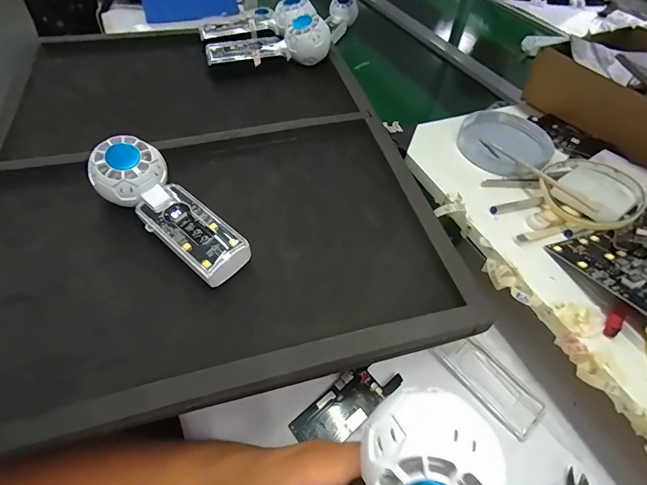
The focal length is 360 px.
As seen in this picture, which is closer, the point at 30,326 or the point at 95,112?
the point at 30,326

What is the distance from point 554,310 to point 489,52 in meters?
1.672

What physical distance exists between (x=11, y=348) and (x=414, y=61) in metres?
1.161

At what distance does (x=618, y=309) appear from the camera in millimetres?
284

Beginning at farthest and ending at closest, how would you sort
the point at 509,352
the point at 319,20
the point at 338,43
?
1. the point at 338,43
2. the point at 319,20
3. the point at 509,352

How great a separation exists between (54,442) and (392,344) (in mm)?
227

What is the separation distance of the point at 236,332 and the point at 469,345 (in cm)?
22.2

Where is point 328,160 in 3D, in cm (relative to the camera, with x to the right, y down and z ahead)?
(0.6, -9.1, 40.3)

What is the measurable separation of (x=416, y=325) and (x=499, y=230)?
0.439 ft

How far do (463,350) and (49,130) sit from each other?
1.671 ft

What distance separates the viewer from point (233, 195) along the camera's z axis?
1.253 feet

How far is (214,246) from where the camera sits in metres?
0.298

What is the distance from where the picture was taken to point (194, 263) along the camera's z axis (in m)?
0.292

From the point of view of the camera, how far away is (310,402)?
12.29 inches

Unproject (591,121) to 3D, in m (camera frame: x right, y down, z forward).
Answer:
(0.319, -0.144, 0.432)

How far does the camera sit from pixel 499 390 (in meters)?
0.327

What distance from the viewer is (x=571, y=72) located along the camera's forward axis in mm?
437

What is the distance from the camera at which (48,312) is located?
293 mm

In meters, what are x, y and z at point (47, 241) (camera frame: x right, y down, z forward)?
(-0.254, -0.001, 0.332)

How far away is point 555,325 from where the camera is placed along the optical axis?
0.284 m

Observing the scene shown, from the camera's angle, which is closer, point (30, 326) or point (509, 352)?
point (30, 326)

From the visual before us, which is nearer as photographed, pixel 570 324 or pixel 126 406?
pixel 126 406

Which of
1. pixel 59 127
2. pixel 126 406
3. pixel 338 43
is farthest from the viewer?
pixel 338 43
